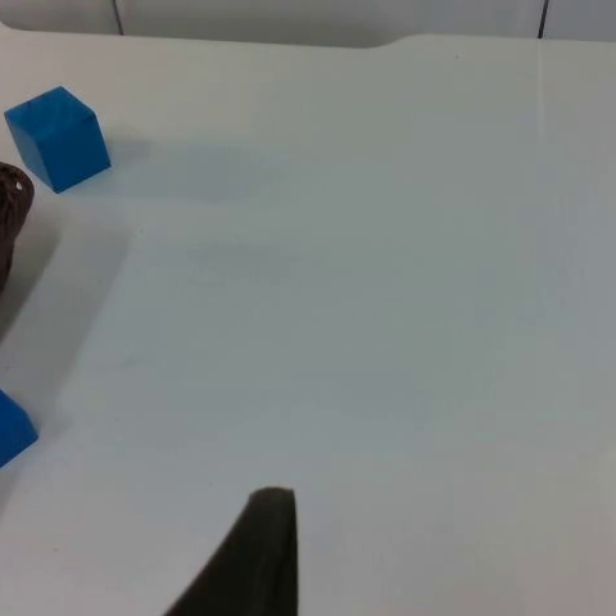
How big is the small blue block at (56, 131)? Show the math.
Actual span ≈ 6.7 cm
Opposite edges: (40, 96), (79, 181)
Span in the image = √((79 - 40)² + (181 - 96)²) = 94 px
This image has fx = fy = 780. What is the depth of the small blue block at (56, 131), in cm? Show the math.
Distance from the camera = focal length × actual span / span in the image = 780 × 6.7 / 94 = 55.6 cm
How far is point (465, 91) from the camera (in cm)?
68.5
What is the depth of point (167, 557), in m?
0.41
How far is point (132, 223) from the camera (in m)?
0.58
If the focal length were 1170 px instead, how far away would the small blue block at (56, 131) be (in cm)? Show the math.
Distance from the camera = focal length × actual span / span in the image = 1170 × 6.7 / 94 = 83.4 cm
